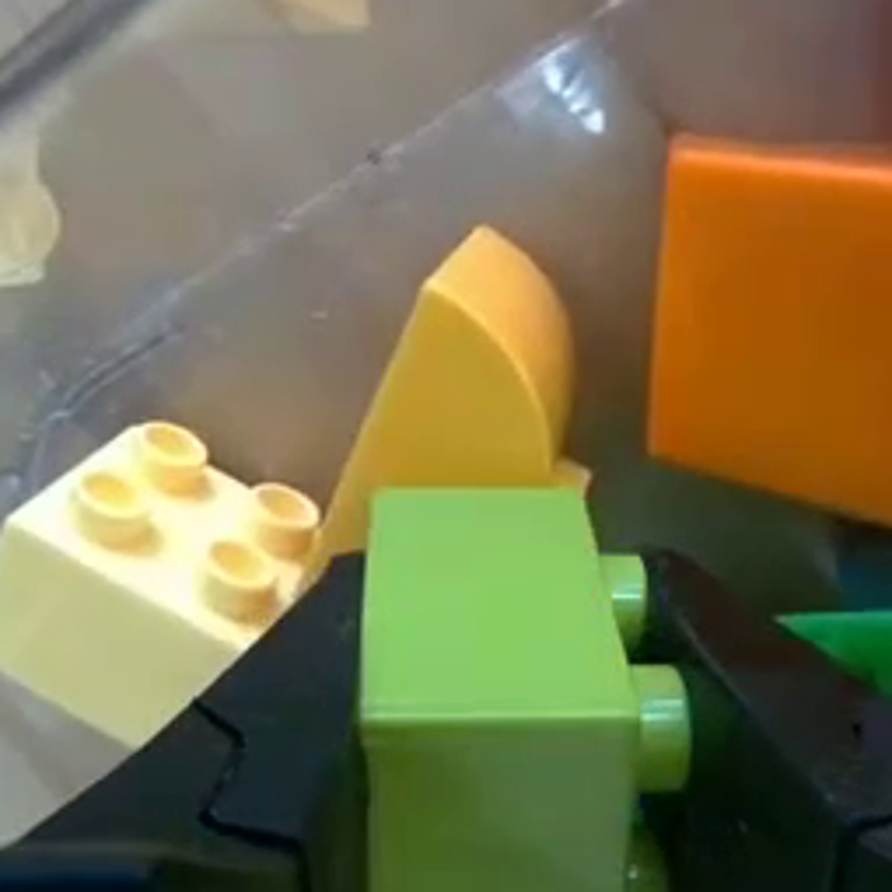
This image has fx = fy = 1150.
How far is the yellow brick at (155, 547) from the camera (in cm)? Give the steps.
Actual size ≈ 3.3 cm
Opposite edges: (66, 706), (206, 459)
Size in pixels = sqrt((206 - 66)^2 + (706 - 459)^2) = 284 px
Distance from the camera = focal length * actual size / size in pixels = 1150 * 3.3 / 284 = 13.4 cm
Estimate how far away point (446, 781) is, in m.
0.080
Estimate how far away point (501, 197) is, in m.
0.135
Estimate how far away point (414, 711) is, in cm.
7.9
